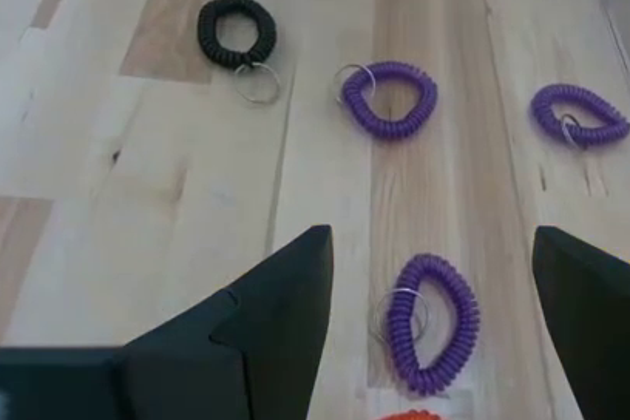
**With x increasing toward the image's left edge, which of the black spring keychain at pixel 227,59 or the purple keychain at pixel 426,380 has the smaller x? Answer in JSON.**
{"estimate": "the purple keychain"}

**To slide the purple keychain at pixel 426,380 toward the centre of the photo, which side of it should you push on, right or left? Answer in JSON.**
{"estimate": "right"}

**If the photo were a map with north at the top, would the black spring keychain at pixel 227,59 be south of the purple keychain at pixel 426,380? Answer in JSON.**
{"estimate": "no"}

